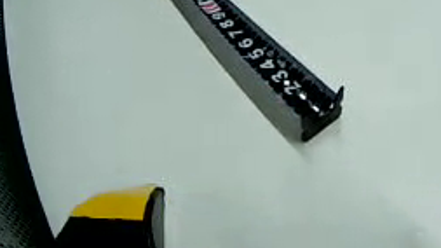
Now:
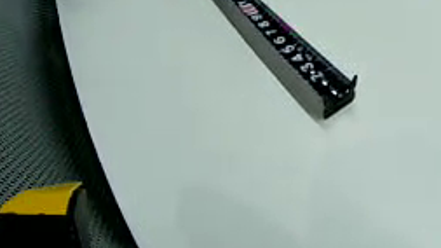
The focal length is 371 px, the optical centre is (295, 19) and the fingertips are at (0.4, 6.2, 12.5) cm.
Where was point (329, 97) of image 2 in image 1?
[309, 115]
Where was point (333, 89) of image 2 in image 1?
[314, 105]
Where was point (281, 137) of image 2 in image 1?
[254, 163]
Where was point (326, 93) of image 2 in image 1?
[305, 110]
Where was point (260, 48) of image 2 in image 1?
[223, 53]
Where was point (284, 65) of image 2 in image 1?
[252, 74]
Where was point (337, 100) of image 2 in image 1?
[319, 118]
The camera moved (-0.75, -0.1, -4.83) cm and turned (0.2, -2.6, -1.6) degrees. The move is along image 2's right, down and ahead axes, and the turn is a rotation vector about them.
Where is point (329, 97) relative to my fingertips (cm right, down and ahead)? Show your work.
In image 1: (309, 115)
Lens distortion: small
Without the rotation = (309, 115) rotated by (-0.2, 2.6, 1.6) degrees = (323, 117)
Disparity in y = 117 − 97 = 20 px
Pixels from centre = 117 − 19 = 98 px
Depth = (focal length × move down − pixels from centre × move ahead) / disparity = (371 × (-0.1) − 98 × (-4.83)) / 20 = (-37.1 − (-473.34)) / 20 = 436.24 / 20 = 21.8 cm
Right of the camera = (x − centre x) × depth / focal length = (329 − 295) × 21.8 / 371 = 2.0 cm
Down from the camera = (y − centre y) × depth / focal length = (97 − 19) × 21.8 / 371 = 4.6 cm
Offset = (right, down, depth) − fingertips = (2.0, 4.6, 21.8) − (0.4, 6.2, 12.5) = (1.6, -1.6, 9.3) cm
Between the fingers? no
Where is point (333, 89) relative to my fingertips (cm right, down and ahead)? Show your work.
In image 1: (314, 105)
Lens distortion: small
Without the rotation = (314, 105) rotated by (-0.2, 2.6, 1.6) degrees = (329, 107)
Disparity in y = 107 − 89 = 18 px
Pixels from centre = 107 − 19 = 88 px
Depth = (focal length × move down − pixels from centre × move ahead) / disparity = (371 × (-0.1) − 88 × (-4.83)) / 18 = (-37.1 − (-425.04)) / 18 = 387.94 / 18 = 21.6 cm
Right of the camera = (x − centre x) × depth / focal length = (333 − 295) × 21.6 / 371 = 2.2 cm
Down from the camera = (y − centre y) × depth / focal length = (89 − 19) × 21.6 / 371 = 4.1 cm
Offset = (right, down, depth) − fingertips = (2.2, 4.1, 21.6) − (0.4, 6.2, 12.5) = (1.8, -2.1, 9.1) cm
Between the fingers? no
